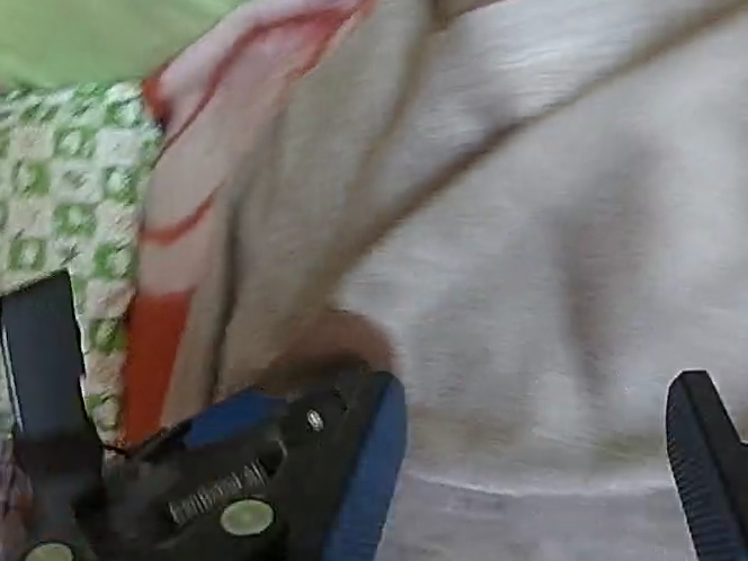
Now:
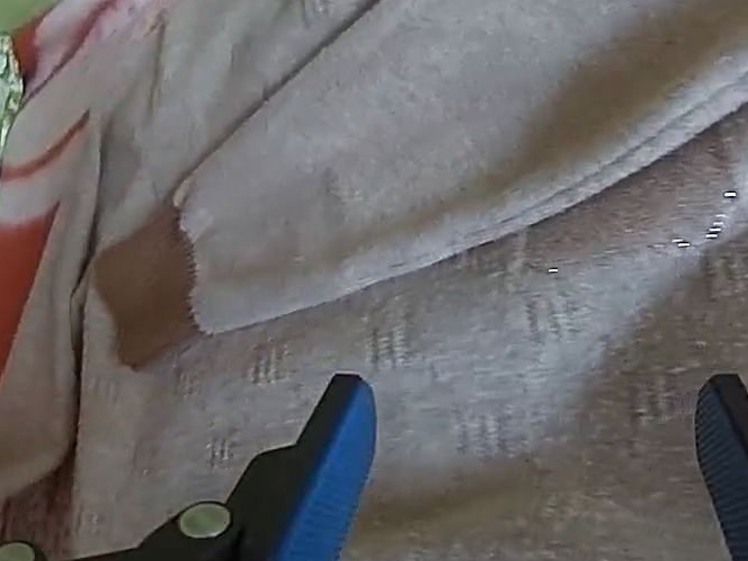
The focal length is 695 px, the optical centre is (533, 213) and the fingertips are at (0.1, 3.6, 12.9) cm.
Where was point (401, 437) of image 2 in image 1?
out of view
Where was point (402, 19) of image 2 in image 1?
[536, 165]
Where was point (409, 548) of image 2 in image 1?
out of view
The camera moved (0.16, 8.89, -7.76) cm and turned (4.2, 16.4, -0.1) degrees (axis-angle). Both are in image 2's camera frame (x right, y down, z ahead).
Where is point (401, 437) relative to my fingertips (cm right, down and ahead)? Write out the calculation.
Same point in image 1: out of view, so can't triangulate
Estimated depth ~ 24.6 cm
Right of the camera ~ -4.9 cm
Down from the camera ~ 8.3 cm
From the fingertips = (right, down, depth) - fingertips = (-4.9, 8.3, 24.6) - (0.1, 3.6, 12.9) = (-5.0, 4.7, 11.7) cm
Between the fingers? no
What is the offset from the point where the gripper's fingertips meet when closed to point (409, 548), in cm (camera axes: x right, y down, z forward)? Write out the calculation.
Same point in image 1: out of view, so can't triangulate
Estimated depth ~ 20.6 cm
Right of the camera ~ -4.1 cm
Down from the camera ~ 11.0 cm
From the fingertips = (right, down, depth) - fingertips = (-4.1, 11.0, 20.6) - (0.1, 3.6, 12.9) = (-4.2, 7.4, 7.7) cm
Between the fingers? no
